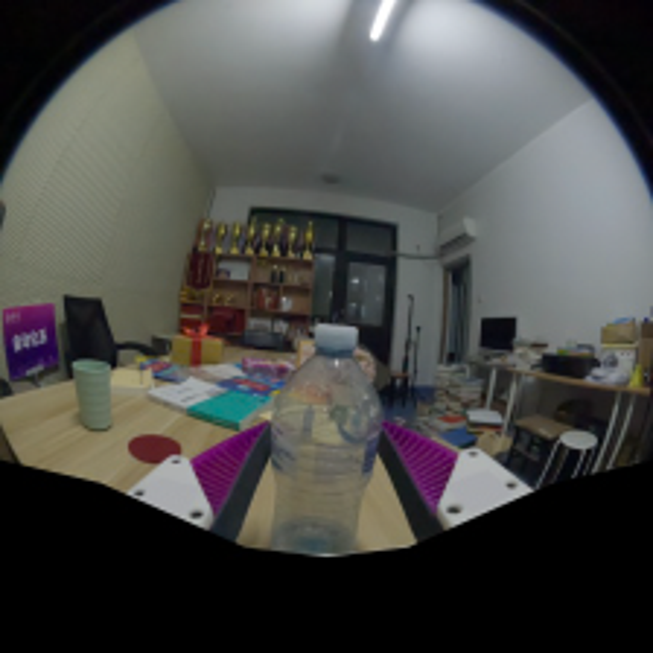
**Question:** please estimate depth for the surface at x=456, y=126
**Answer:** Looks like 167.1 cm.

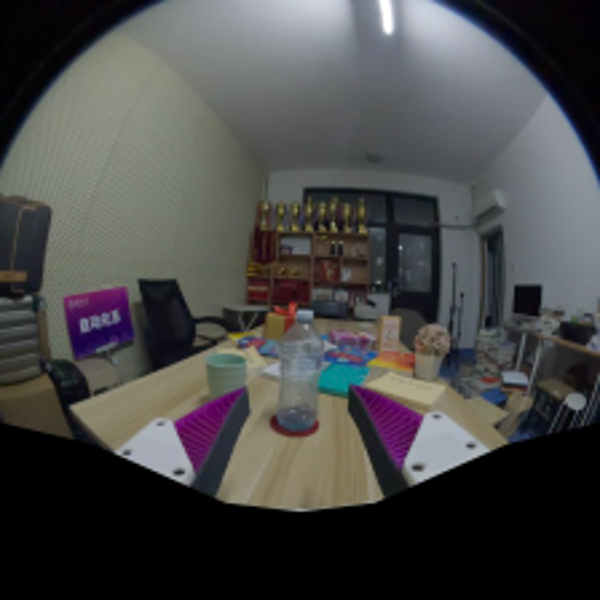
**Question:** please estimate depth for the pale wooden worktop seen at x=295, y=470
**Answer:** Looks like 26.8 cm.

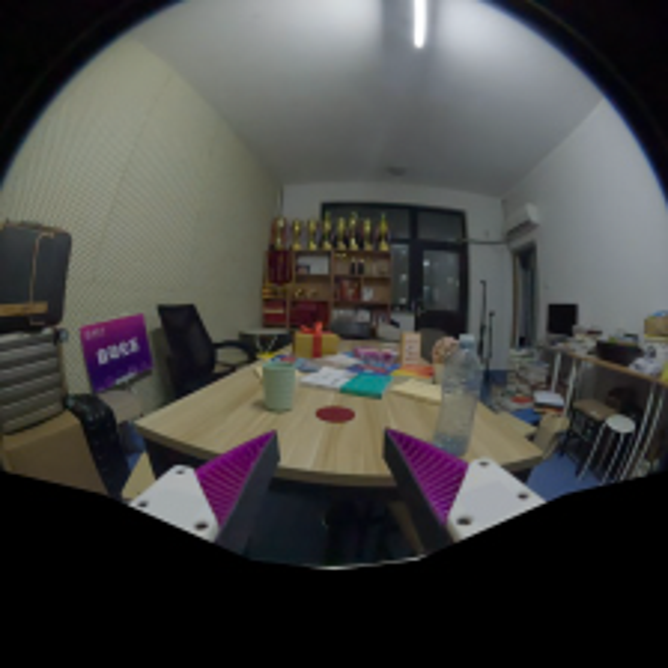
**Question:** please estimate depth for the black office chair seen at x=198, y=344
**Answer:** Looks like 178.1 cm.

